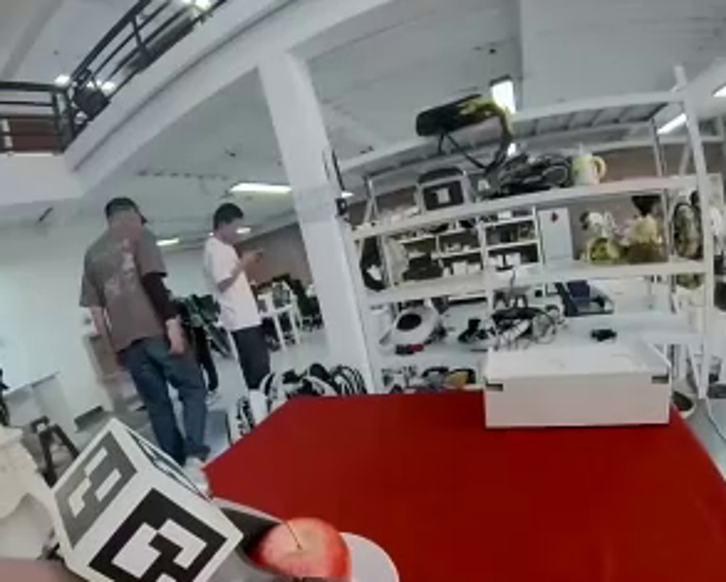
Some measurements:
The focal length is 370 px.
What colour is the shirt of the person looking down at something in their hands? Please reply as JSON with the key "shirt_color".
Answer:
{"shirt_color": "white"}
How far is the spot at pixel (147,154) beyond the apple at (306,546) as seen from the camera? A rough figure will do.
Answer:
~2.8m.
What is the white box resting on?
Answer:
The white box is on the red tabletop.
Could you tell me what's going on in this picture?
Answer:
It shows a workshop-like room with a red-topped table in front, a white box and a reddish fruit near a cube with black-and-white markers, and two people standing in the background by cluttered shelves.
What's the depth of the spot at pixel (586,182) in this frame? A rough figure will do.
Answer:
~1.8m.
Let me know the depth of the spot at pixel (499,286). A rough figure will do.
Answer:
~2.1m.
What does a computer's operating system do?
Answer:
It manages the computer's hardware and lets other programs run on it.
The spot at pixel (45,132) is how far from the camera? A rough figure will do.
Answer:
~3.1m.
